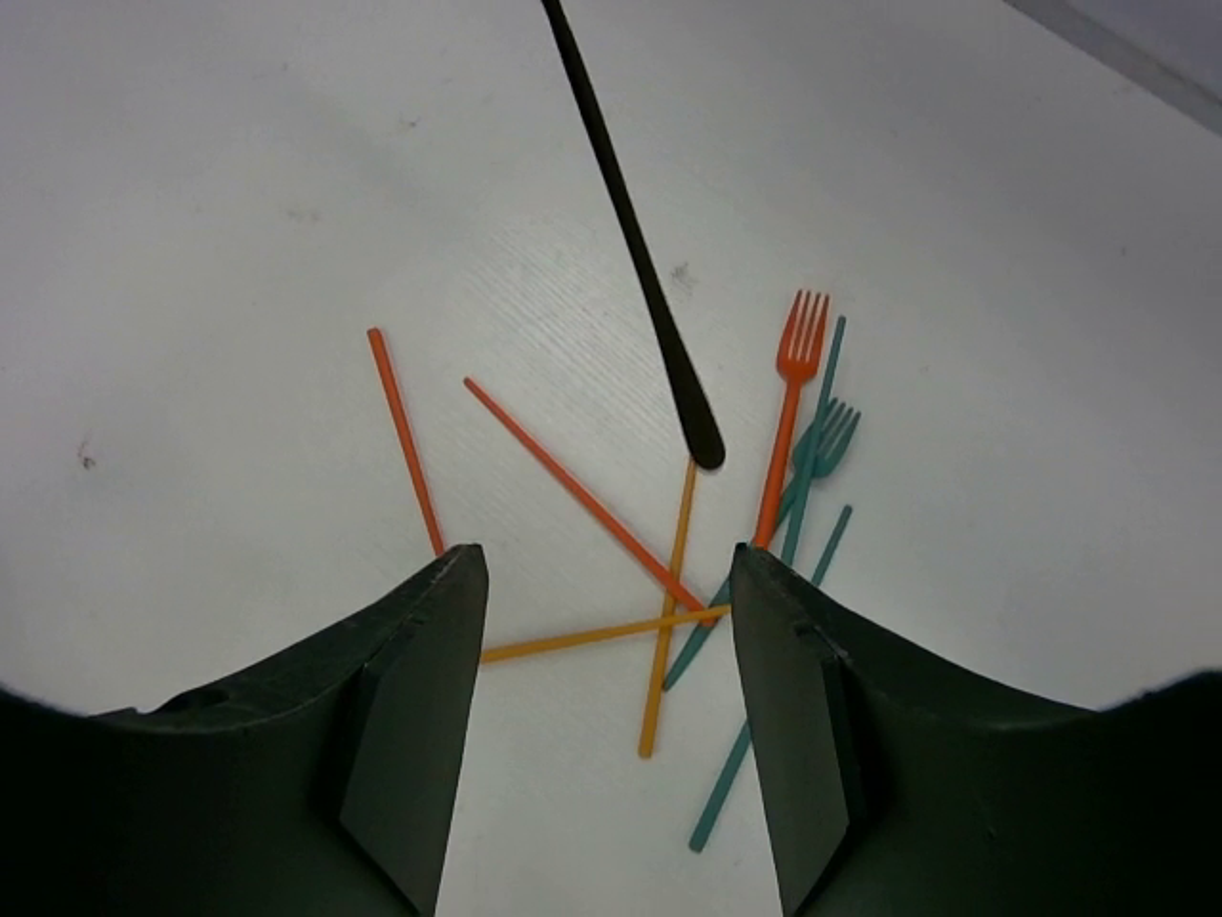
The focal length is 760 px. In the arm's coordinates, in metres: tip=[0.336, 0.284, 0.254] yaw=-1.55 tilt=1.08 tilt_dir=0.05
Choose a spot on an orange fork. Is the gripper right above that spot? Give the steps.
Orange fork: pixel (799, 352)
Where the gripper would land: (635, 601)
Error right in the image: about 0.090 m
Error up in the image: about 0.131 m
Image right, in the arm's axes = (cos(yaw), sin(yaw)) = (cos(-1.55), sin(-1.55)) = (0.021, -1.000)
Image up, in the arm's axes = (-sin(yaw), cos(yaw)) = (1.000, 0.021)
Move = error right * image right + error up * image up = 0.090 * (0.021, -1.000) + 0.131 * (1.000, 0.021) = (0.133, -0.087) m
New position = tip + move = (0.336, 0.284) + (0.133, -0.087) = (0.469, 0.197) m
Length of the move = sqrt(0.133^2 + (-0.087)^2) = 0.159 m
Lined up (within 0.02 m)? 0.159 >= 0.02, so no
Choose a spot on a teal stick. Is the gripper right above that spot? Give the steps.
Teal stick: pixel (697, 841)
Where the gripper would land: (635, 601)
Error right in the image: about 0.030 m
Error up in the image: about -0.116 m
Image right, in the arm's axes = (cos(yaw), sin(yaw)) = (cos(-1.55), sin(-1.55)) = (0.021, -1.000)
Image up, in the arm's axes = (-sin(yaw), cos(yaw)) = (1.000, 0.021)
Move = error right * image right + error up * image up = 0.030 * (0.021, -1.000) + (-0.116) * (1.000, 0.021) = (-0.115, -0.032) m
New position = tip + move = (0.336, 0.284) + (-0.115, -0.032) = (0.221, 0.252) m
Length of the move = sqrt((-0.115)^2 + (-0.032)^2) = 0.119 m
Lined up (within 0.02 m)? 0.119 >= 0.02, so no
